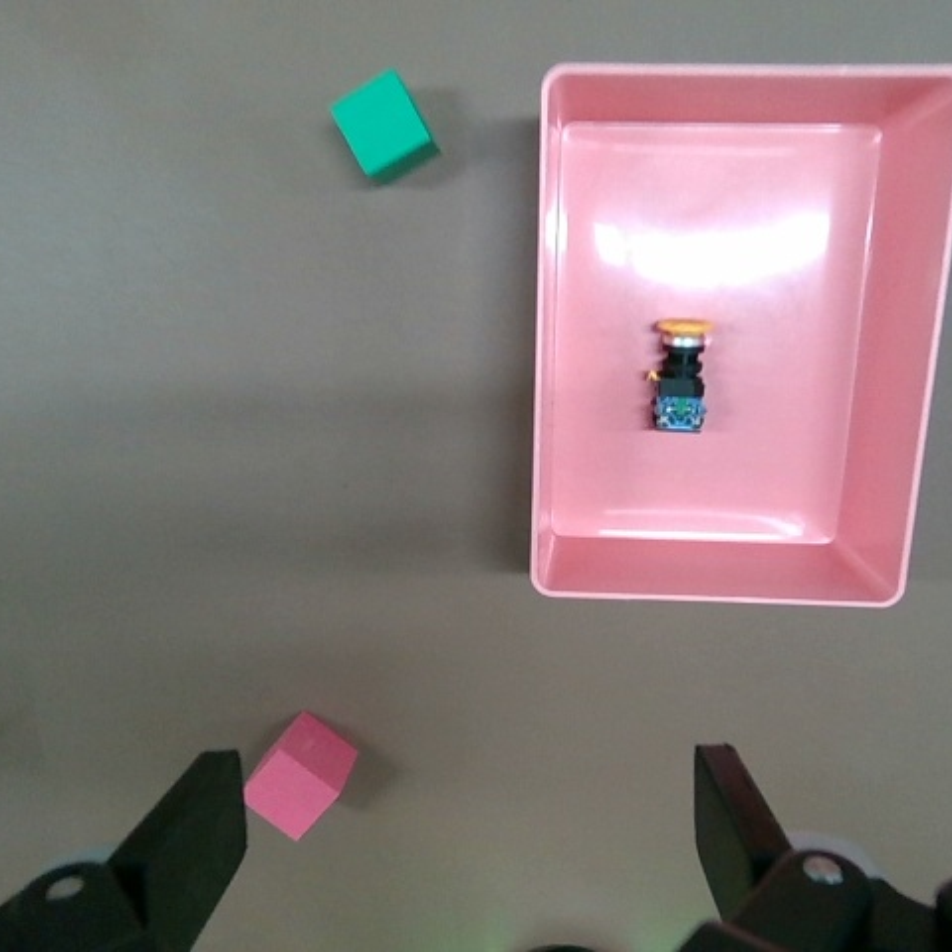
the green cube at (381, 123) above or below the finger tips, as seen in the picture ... above
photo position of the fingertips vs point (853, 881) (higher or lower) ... higher
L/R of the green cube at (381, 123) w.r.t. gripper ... left
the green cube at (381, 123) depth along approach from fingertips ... 14 in
